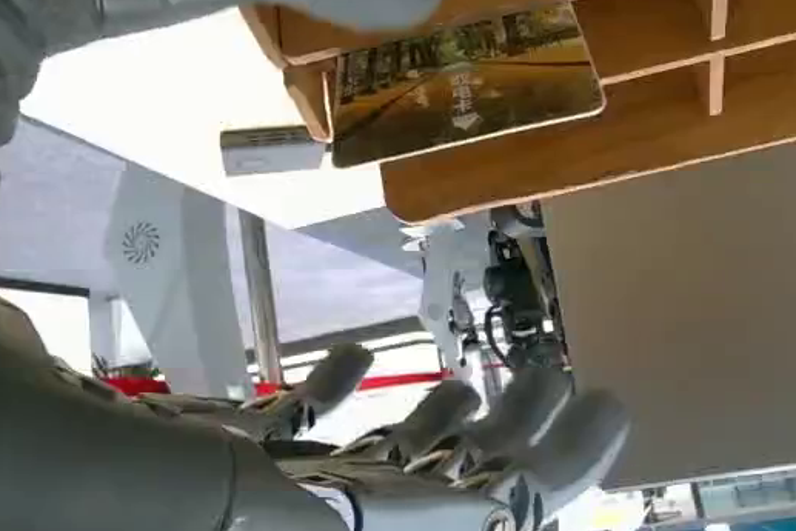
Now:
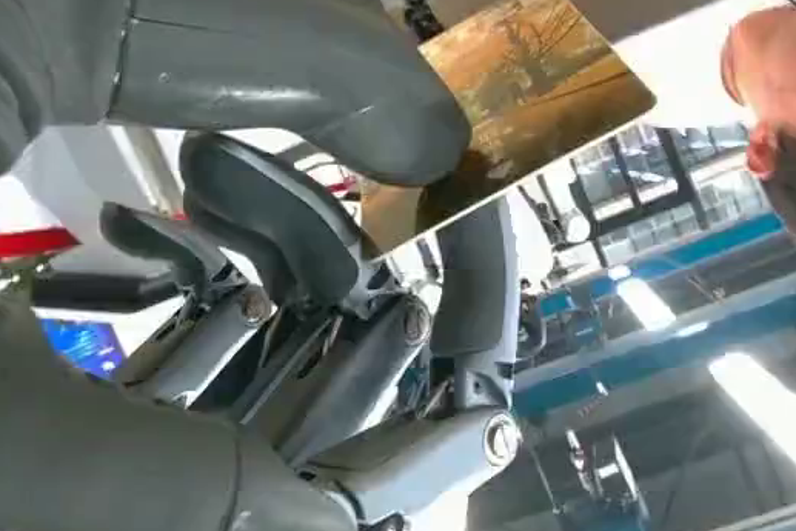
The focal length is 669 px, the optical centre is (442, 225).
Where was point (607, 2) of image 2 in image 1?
[751, 408]
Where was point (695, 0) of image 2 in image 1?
out of view
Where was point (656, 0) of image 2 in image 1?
out of view
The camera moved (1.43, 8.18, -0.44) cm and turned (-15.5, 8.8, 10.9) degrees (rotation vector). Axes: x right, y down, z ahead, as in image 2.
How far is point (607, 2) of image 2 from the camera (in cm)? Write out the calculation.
Match in image 1: (751, 408)
Lens distortion: small
With the camera's turn undone = (751, 408) rotated by (15.5, -8.8, -10.9) degrees = (638, 172)
Parallax in y = 172 - 2 = 170 px
Pixels from centre = 172 - 225 = -53 px
Depth = (focal length * move down - pixels from centre * move ahead) / parallax = (669 * 8.18 - (-53) * (-0.44)) / 170 = (5472.42 - 23.32) / 170 = 5449.1 / 170 = 32.1 cm
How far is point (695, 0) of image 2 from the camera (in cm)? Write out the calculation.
Match in image 1: out of view, so can't triangulate
Estimated depth ≈ 30.9 cm
